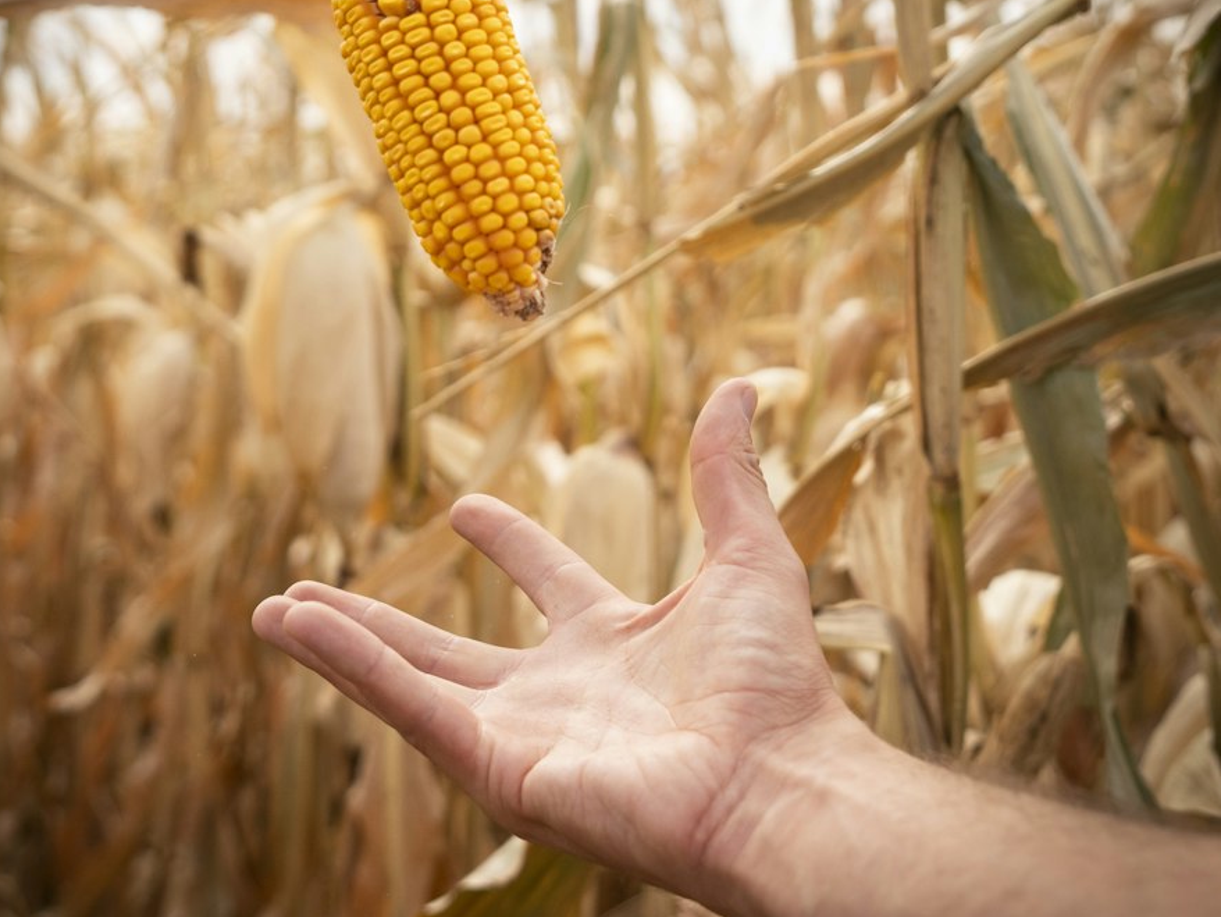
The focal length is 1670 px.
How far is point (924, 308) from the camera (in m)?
0.78
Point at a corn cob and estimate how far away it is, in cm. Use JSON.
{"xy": [444, 82], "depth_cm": 60.2}
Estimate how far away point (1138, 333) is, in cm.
76.9
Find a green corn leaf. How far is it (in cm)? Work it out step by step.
Position in the image: (1061, 440)
Edges: (967, 117), (1145, 802)
Size in pixels = sqrt((1145 - 967)**2 + (802 - 117)**2) = 708 px
Real size ~ 33.9 cm
Depth = focal length * real size / size in pixels = 1670 * 33.9 / 708 = 80.0 cm
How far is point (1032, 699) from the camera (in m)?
0.89
